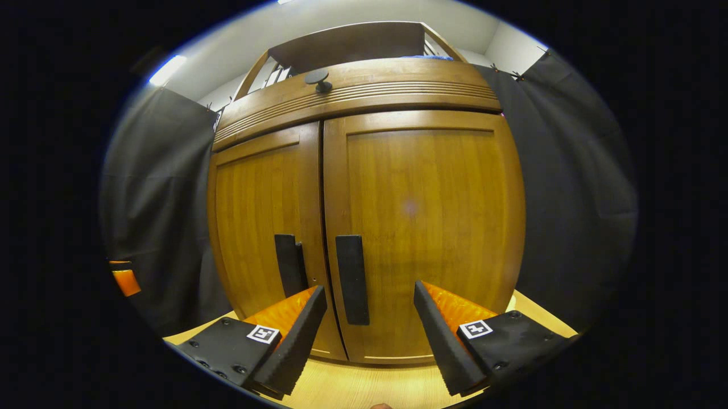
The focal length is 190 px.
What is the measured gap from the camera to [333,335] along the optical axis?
9.78 inches

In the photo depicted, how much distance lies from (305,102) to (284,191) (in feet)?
0.567

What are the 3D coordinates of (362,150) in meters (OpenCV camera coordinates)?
(-0.004, -0.088, 0.230)

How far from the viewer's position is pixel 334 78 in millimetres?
240

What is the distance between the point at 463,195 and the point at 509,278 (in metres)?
0.169

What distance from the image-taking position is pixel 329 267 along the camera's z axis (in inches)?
9.82

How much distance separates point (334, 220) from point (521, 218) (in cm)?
27.0

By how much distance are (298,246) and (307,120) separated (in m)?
0.216

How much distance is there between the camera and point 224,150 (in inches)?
10.82

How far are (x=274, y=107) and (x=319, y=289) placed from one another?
335mm

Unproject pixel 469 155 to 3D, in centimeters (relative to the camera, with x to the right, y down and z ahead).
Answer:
(13.8, -7.9, 20.4)

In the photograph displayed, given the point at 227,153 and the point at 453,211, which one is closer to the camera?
the point at 453,211

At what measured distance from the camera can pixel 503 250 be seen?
0.196 meters

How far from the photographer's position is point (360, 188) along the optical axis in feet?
0.761

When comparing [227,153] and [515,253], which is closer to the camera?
[515,253]

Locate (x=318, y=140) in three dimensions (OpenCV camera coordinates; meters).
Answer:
(-0.068, -0.113, 0.242)

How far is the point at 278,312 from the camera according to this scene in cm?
9.3

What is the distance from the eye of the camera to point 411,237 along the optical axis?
221 mm

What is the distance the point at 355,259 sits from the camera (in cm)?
21.3

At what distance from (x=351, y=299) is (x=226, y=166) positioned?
0.345 metres
